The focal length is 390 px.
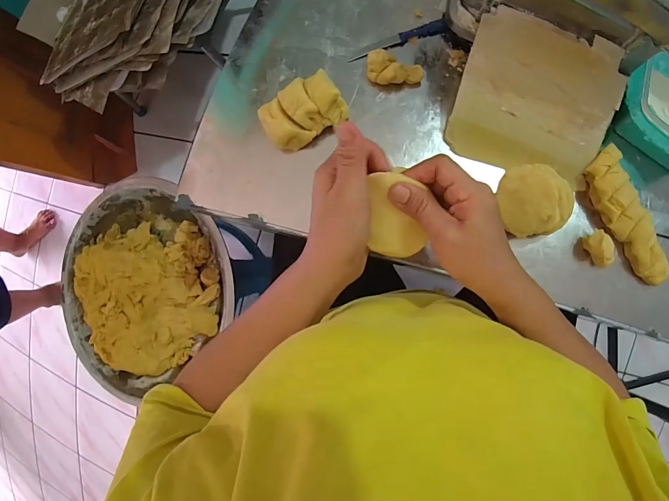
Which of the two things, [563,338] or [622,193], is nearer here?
[563,338]

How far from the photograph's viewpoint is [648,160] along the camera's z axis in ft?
1.195

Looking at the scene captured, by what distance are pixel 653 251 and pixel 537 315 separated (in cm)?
22.5

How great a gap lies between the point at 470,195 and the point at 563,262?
208 mm

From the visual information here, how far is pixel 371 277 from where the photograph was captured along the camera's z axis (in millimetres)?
903

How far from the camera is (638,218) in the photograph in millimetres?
333

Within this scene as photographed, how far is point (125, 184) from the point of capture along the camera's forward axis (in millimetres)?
654

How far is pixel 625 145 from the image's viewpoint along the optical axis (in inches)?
14.57

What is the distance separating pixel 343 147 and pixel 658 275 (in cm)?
38.8

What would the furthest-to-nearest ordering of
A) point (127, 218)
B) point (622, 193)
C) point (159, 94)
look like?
point (159, 94) > point (127, 218) > point (622, 193)

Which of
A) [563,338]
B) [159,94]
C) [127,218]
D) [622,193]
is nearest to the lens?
[563,338]

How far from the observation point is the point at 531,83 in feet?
1.114

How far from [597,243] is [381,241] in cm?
23.7

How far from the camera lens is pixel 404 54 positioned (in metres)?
0.580

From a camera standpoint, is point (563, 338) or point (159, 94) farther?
point (159, 94)

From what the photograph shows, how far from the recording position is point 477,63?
34.4 cm

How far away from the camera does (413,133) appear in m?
0.398

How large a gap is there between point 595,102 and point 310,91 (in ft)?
0.990

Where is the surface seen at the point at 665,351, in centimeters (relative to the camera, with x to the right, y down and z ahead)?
(108.7, 31.0, 90.1)

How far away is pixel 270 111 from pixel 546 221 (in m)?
0.297

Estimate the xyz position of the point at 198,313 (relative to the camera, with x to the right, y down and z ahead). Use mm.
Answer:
(-260, 112, 693)

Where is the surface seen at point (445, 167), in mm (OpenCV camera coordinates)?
(76, -60, 261)

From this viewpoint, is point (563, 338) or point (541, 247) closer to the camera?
point (563, 338)
